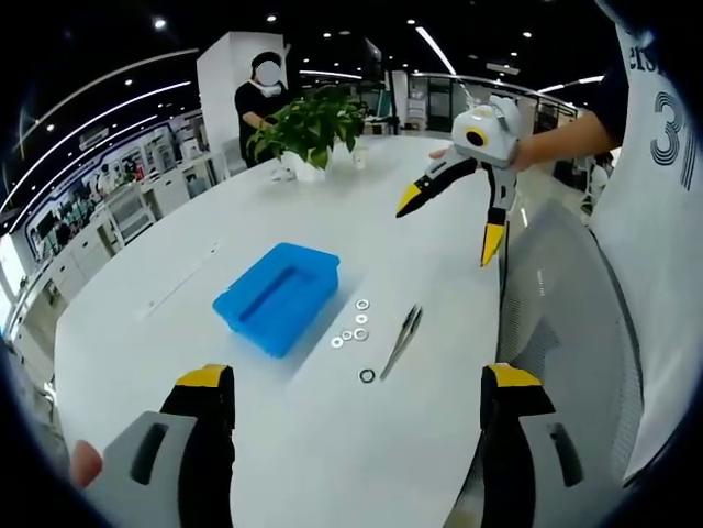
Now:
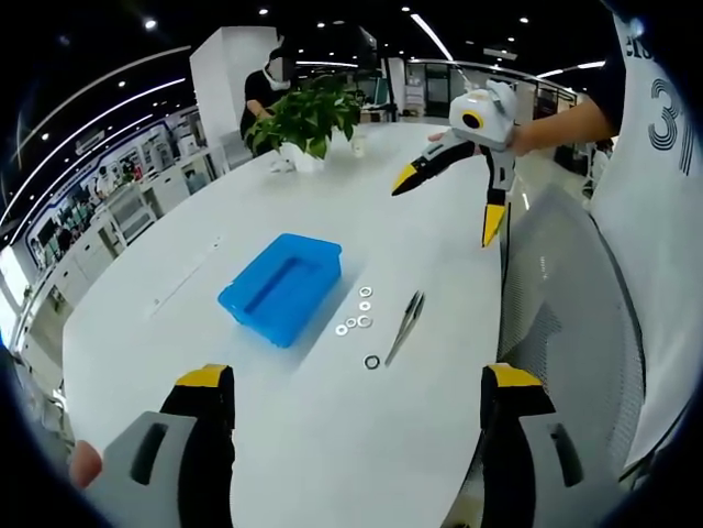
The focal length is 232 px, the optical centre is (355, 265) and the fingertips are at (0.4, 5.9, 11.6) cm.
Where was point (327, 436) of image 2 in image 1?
[321, 447]
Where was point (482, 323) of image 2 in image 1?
[480, 339]
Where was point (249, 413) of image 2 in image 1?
[242, 420]
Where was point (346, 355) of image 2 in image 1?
[341, 368]
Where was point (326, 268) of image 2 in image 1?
[323, 279]
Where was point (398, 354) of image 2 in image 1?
[394, 368]
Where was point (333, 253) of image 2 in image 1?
[331, 264]
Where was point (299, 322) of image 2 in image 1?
[294, 332]
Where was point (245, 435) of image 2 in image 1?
[244, 438]
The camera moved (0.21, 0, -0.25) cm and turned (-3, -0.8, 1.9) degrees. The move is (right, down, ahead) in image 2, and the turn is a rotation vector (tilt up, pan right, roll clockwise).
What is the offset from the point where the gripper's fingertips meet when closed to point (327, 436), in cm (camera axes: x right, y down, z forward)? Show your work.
In image 1: (321, 447)
Lens distortion: too large to triangulate
Depth ≈ 19.4 cm
Right of the camera ≈ -2.9 cm
Down from the camera ≈ 17.9 cm
Offset = (right, down, depth) − fingertips = (-2.9, 17.9, 19.4) − (0.4, 5.9, 11.6) = (-3.3, 12.0, 7.8) cm
Between the fingers? no
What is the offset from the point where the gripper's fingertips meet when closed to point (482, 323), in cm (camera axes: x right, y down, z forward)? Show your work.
In image 1: (480, 339)
Lens distortion: too large to triangulate
Depth ≈ 27.2 cm
Right of the camera ≈ 17.2 cm
Down from the camera ≈ 7.9 cm
Offset = (right, down, depth) − fingertips = (17.2, 7.9, 27.2) − (0.4, 5.9, 11.6) = (16.8, 2.0, 15.6) cm
Between the fingers? no
